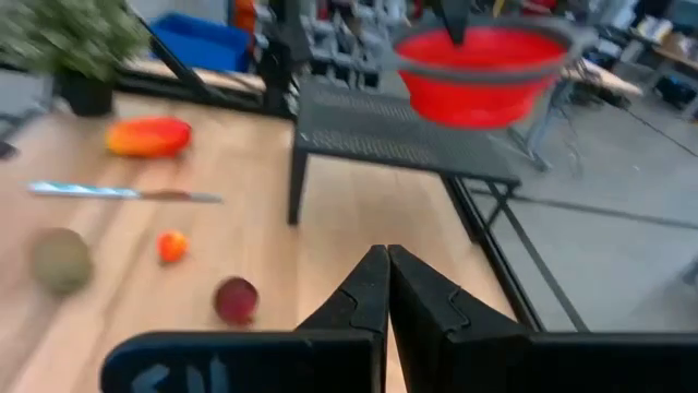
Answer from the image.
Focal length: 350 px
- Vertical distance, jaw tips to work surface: 28.2 cm.
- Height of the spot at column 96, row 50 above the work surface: 13.2 cm.
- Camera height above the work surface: 35.9 cm.
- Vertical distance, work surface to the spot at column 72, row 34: 15.0 cm.
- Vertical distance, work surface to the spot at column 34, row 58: 11.8 cm.
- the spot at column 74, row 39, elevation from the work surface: 14.5 cm.
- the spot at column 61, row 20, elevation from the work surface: 16.5 cm.
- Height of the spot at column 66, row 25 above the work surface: 15.9 cm.
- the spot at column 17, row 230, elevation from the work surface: 0.0 cm.
